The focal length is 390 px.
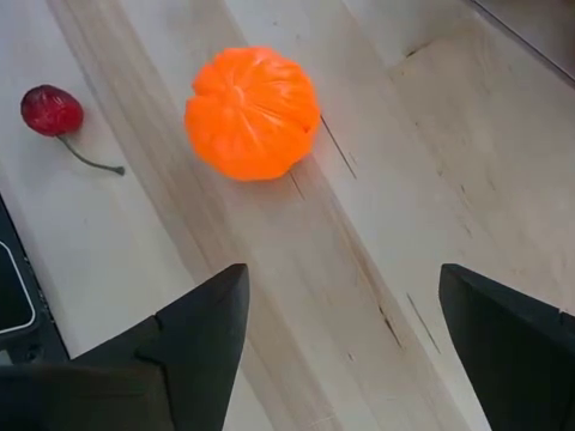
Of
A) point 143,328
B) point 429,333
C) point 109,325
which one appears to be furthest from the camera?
point 109,325

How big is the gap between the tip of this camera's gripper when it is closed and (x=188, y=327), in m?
0.053

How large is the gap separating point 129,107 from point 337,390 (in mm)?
158

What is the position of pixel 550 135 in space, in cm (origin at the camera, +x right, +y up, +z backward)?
(10.5, 3.2, -14.8)

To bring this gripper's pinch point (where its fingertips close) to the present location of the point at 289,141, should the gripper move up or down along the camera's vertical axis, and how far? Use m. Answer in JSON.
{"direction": "up", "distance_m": 0.045}

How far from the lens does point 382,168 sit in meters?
0.162

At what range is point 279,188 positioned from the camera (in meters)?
0.170

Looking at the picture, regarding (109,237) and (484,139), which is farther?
(109,237)

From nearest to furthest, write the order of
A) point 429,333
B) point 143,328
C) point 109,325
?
1. point 143,328
2. point 429,333
3. point 109,325

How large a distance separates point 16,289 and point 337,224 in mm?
139

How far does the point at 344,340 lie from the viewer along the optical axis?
159 mm

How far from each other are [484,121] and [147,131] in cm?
14.9

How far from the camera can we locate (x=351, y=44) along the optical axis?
170 millimetres

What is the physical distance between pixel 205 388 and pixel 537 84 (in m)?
0.164

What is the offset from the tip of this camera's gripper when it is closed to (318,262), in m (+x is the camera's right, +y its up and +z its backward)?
(-0.006, -0.001, -0.056)

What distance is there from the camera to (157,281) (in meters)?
0.178

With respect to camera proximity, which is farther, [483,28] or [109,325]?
[109,325]

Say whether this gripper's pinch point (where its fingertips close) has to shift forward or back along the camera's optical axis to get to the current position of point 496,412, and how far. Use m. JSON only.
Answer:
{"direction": "back", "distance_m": 0.029}

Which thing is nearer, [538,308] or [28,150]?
[538,308]

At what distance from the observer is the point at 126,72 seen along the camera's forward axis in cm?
19.2

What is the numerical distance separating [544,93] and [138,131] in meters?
0.178

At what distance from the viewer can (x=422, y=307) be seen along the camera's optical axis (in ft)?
0.503

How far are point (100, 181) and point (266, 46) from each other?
10.0 cm

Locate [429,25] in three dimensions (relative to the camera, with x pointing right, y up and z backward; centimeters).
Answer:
(6.1, 8.2, -16.3)

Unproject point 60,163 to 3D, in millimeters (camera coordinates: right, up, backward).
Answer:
(-108, 25, -195)

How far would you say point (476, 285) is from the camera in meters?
0.088

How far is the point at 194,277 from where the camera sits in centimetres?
17.5
